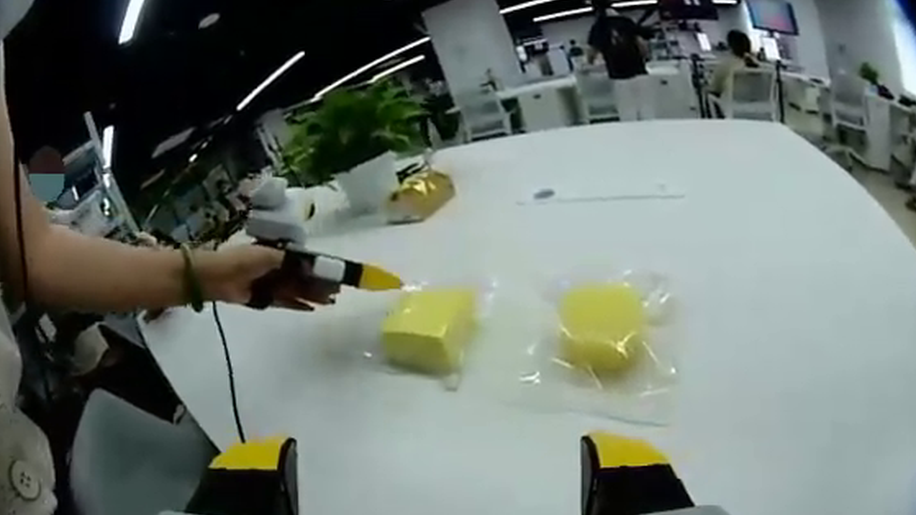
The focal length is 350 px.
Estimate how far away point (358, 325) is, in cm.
44.3
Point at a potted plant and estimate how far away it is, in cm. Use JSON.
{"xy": [354, 123], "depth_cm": 72.4}
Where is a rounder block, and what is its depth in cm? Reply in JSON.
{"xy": [600, 325], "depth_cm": 24.5}
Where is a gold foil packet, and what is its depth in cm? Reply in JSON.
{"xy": [423, 194], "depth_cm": 66.9}
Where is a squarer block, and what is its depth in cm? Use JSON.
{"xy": [428, 328], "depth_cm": 31.5}
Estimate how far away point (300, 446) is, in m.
0.295
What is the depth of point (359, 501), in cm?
23.0
